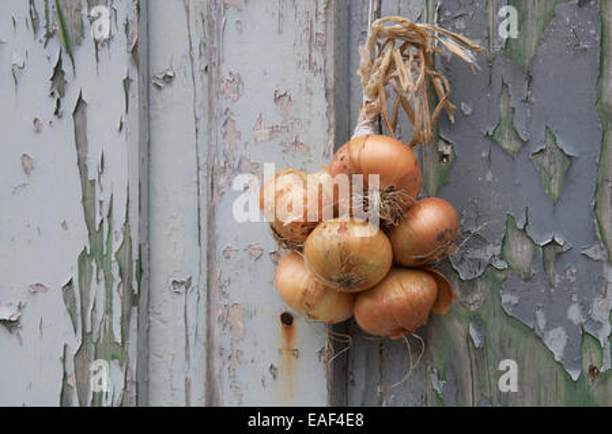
How long is the onion at 399,302 from one end to the other? Tell me briefly.
=> Physically, the onion at 399,302 is about 0.078 meters in length.
